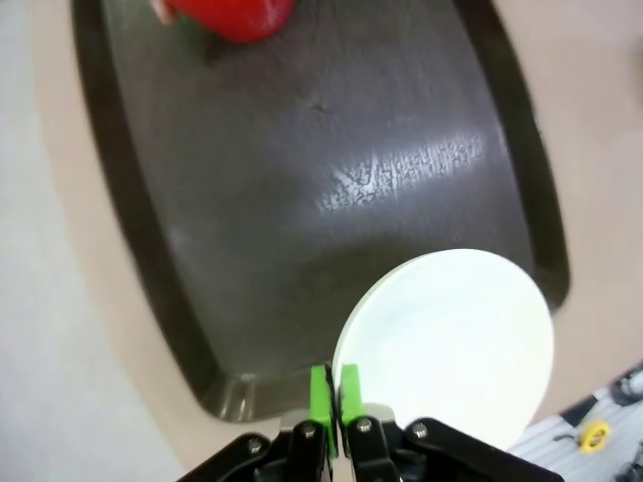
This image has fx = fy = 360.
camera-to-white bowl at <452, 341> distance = 161 mm.
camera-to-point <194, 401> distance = 248 mm.
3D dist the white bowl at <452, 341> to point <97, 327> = 235 mm.
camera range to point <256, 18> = 168 mm.
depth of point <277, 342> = 240 mm.
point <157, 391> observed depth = 244 mm.
